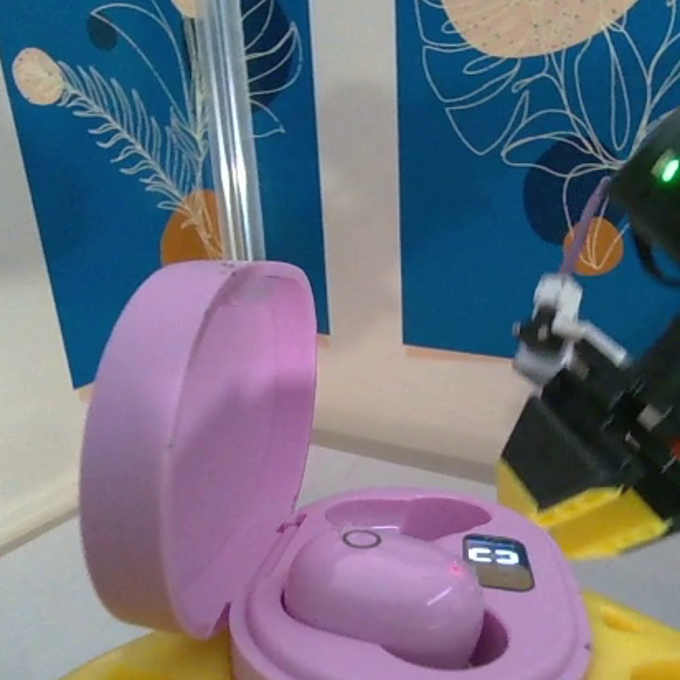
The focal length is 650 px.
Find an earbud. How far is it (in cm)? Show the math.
Position in the image: (387, 588)
Opposite edges: (296, 557), (482, 625)
Size in the image = √((482 - 296)² + (625 - 557)²) = 198 px
Actual size ≈ 2.3 cm
Distance from the camera = focal length · actual size / size in the image = 650 · 2.3 / 198 = 7.6 cm
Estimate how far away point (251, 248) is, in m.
0.87
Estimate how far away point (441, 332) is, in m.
0.80
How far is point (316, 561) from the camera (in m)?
0.08
